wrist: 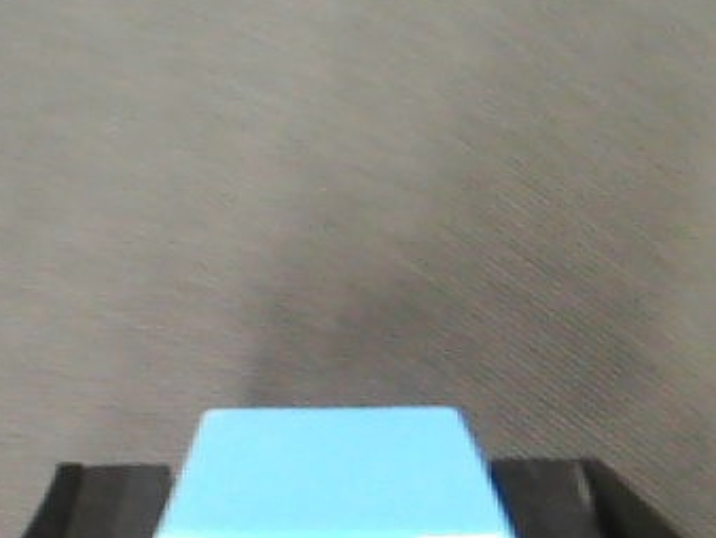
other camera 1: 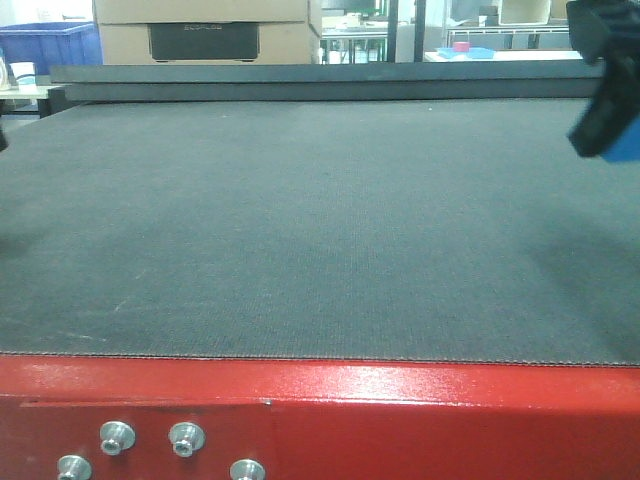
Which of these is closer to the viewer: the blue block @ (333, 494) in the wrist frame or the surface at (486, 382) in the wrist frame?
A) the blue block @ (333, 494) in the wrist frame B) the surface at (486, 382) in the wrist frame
A
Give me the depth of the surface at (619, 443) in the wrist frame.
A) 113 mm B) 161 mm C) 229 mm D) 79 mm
C
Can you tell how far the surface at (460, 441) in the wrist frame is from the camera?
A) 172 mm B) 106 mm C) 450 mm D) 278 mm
B
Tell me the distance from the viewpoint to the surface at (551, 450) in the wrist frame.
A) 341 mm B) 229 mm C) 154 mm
B
